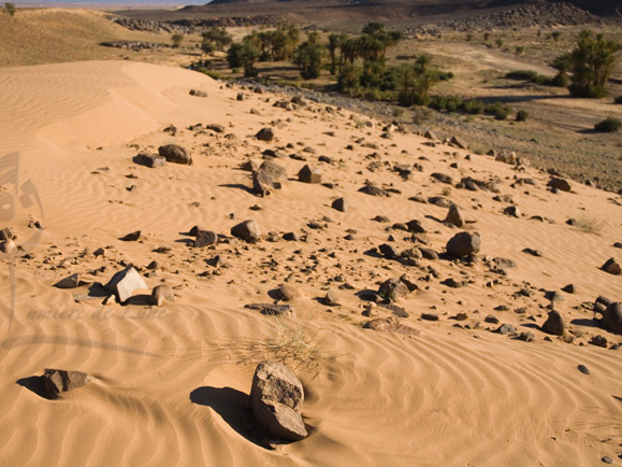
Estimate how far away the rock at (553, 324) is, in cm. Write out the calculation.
Opposite edges: (553, 309), (553, 335)
Actual span ≈ 26.8 cm
Apparent span = 335 - 309 = 26 px
Focal length ≈ 530 px
Depth = focal length · actual span / apparent span = 530 · 26.8 / 26 = 546.3 cm
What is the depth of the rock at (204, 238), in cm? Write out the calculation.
Opposite edges: (194, 239), (218, 239)
Actual span ≈ 31.2 cm
Apparent span = 218 - 194 = 24 px
Depth = focal length · actual span / apparent span = 530 · 31.2 / 24 = 689.0 cm
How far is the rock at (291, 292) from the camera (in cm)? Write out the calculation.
Opposite edges: (278, 293), (302, 293)
Actual span ≈ 25.5 cm
Apparent span = 302 - 278 = 24 px
Depth = focal length · actual span / apparent span = 530 · 25.5 / 24 = 563.1 cm
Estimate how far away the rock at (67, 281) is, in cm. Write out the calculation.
Opposite edges: (53, 285), (79, 275)
Actual span ≈ 26.8 cm
Apparent span = √((79 - 53)² + (285 - 275)²) = 28 px
Depth = focal length · actual span / apparent span = 530 · 26.8 / 28 = 507.3 cm
